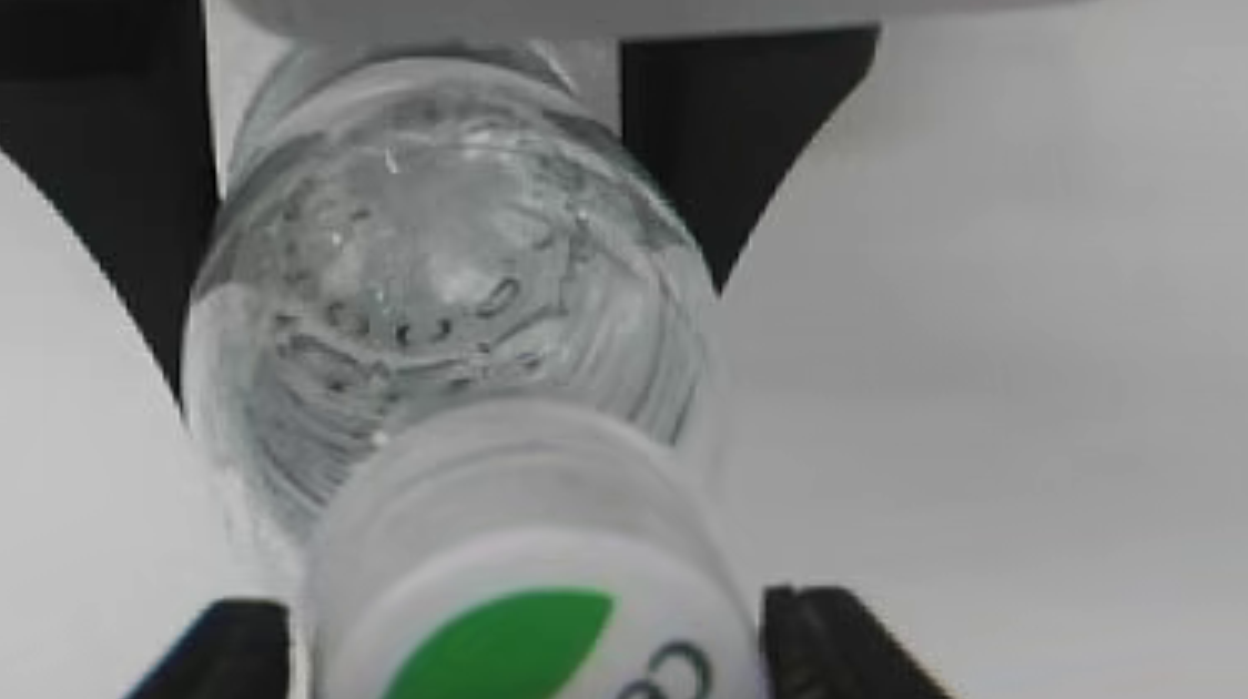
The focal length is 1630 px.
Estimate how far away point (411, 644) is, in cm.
10.3
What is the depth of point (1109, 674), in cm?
30.6
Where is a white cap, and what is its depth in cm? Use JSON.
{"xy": [537, 664], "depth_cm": 10.4}
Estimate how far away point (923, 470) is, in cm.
29.0
